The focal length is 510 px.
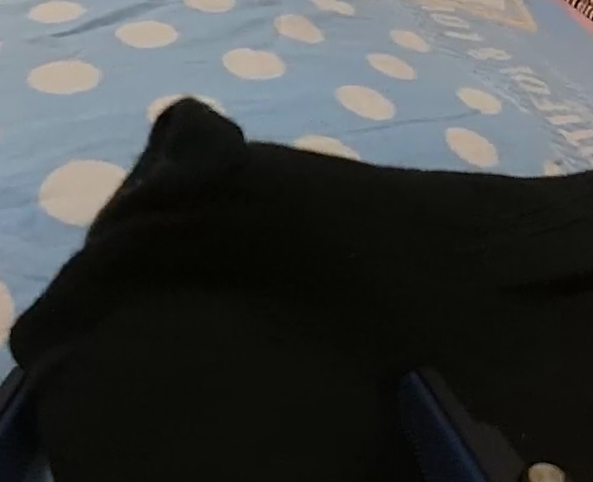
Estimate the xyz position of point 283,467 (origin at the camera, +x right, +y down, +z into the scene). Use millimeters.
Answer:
(-2, 49, 102)

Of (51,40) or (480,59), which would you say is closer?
(51,40)

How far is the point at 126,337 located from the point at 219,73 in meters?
0.147

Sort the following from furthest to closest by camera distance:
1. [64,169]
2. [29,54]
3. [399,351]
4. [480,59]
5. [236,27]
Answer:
[480,59] → [236,27] → [29,54] → [64,169] → [399,351]

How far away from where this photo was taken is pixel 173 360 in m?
0.110

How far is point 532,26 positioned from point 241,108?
417 millimetres

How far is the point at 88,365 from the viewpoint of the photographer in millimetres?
103

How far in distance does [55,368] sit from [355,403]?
0.231 ft

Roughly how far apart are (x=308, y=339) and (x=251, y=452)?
0.033 meters

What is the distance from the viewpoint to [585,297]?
16.1 cm

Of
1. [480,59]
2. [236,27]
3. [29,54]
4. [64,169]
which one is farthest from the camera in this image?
[480,59]

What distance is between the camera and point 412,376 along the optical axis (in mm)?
112

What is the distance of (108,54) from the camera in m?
0.207

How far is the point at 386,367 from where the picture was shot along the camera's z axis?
126 millimetres

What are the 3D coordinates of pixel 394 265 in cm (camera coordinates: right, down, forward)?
(2.8, 0.7, 14.3)

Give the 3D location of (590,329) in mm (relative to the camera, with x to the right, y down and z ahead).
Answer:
(104, 30, 153)

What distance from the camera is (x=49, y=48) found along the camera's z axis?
0.201 meters

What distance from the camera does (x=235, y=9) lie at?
0.271m

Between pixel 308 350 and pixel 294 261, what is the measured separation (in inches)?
0.93

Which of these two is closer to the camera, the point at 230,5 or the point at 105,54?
the point at 105,54

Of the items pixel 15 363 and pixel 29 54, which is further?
pixel 29 54

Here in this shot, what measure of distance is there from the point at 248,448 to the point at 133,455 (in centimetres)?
2.5

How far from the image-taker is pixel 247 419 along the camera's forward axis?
0.107 meters
